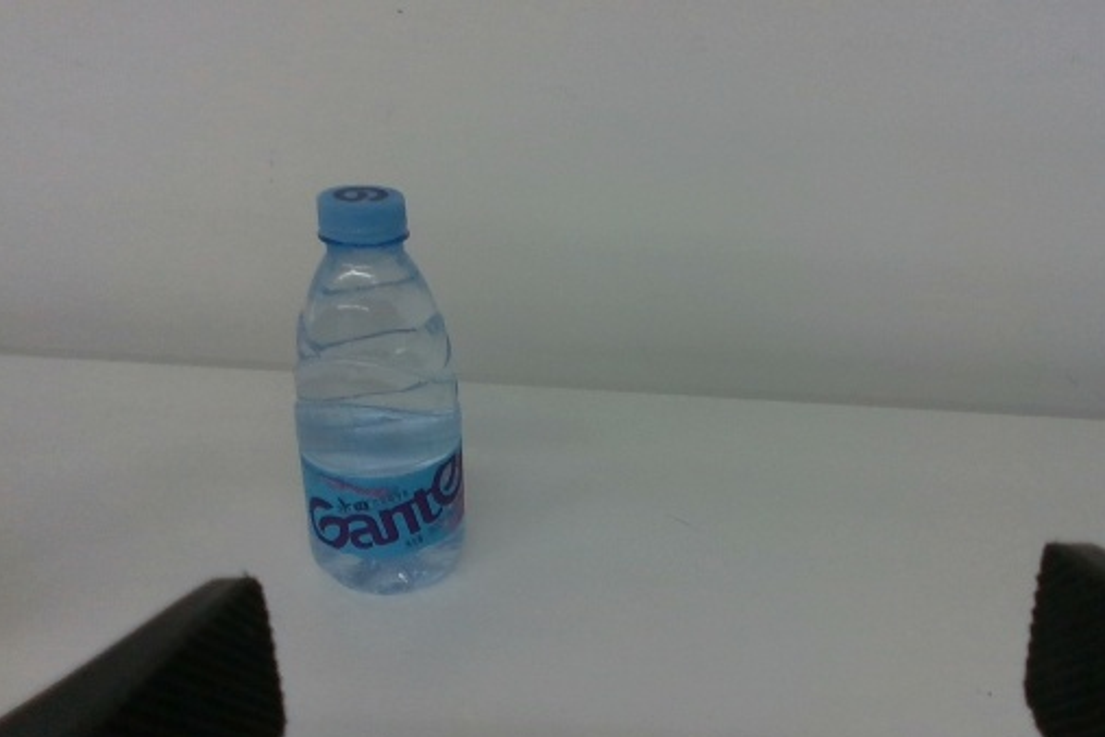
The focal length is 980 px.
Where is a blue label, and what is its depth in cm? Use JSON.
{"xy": [380, 515], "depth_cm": 40.8}
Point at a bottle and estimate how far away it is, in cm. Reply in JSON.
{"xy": [373, 373], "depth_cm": 38.9}
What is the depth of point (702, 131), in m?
0.586
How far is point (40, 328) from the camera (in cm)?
65.7
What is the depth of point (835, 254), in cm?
61.7
